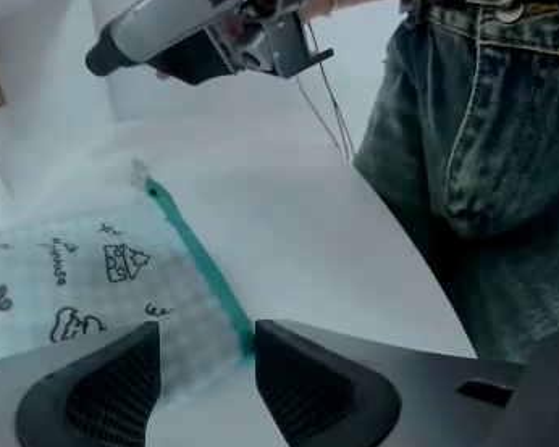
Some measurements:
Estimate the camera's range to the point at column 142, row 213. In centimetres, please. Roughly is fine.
The camera depth at the point at column 142, row 213 is 16 centimetres.
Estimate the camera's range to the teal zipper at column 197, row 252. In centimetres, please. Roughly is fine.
The camera depth at the teal zipper at column 197, row 252 is 15 centimetres.
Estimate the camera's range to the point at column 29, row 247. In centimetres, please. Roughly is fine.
The camera depth at the point at column 29, row 247 is 8 centimetres.
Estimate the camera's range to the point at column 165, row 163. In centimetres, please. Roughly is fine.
The camera depth at the point at column 165, row 163 is 25 centimetres.
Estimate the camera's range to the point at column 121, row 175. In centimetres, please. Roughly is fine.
The camera depth at the point at column 121, row 175 is 22 centimetres.
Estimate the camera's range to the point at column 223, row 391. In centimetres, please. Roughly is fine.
The camera depth at the point at column 223, row 391 is 10 centimetres.
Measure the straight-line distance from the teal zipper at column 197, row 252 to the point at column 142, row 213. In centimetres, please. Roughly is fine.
The segment joining the teal zipper at column 197, row 252 and the point at column 142, row 213 has a length of 6 centimetres.
